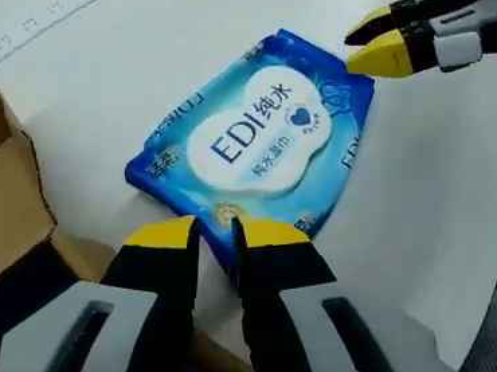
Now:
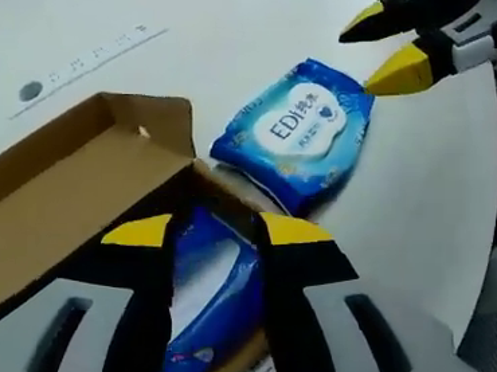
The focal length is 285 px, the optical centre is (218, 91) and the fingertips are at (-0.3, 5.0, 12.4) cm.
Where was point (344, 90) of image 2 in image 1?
[330, 79]
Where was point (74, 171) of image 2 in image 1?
out of view
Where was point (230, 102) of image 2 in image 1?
[169, 92]
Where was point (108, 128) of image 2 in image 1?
[5, 140]
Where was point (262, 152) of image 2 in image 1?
[195, 184]
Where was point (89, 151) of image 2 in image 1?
out of view
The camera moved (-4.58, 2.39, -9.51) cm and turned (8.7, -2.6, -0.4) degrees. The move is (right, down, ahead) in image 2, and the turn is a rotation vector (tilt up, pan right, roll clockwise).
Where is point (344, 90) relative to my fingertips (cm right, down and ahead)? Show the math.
Same point in image 1: (330, 79)
Lens distortion: small
With the camera's turn undone = (330, 79) rotated by (-8.7, 2.6, 0.4) degrees = (346, 123)
Disparity in y = 123 - 90 = 33 px
Pixels from centre = 123 - 91 = 32 px
Depth = (focal length * move down - pixels from centre * move ahead) / disparity = (285 * 2.39 - 32 * (-9.51)) / 33 = (681.15 - (-304.32)) / 33 = 985.47 / 33 = 29.9 cm
Right of the camera ≈ 14.2 cm
Down from the camera ≈ 0.0 cm
Offset = (right, down, depth) - fingertips = (14.2, 0.0, 29.9) - (-0.3, 5.0, 12.4) = (14.5, -5.0, 17.5) cm
Between the fingers? no
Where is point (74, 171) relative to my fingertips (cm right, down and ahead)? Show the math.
Same point in image 1: out of view, so can't triangulate
Depth ≈ 22.0 cm
Right of the camera ≈ -12.6 cm
Down from the camera ≈ 7.0 cm
Offset = (right, down, depth) - fingertips = (-12.6, 7.0, 22.0) - (-0.3, 5.0, 12.4) = (-12.3, 2.0, 9.6) cm
Between the fingers? no
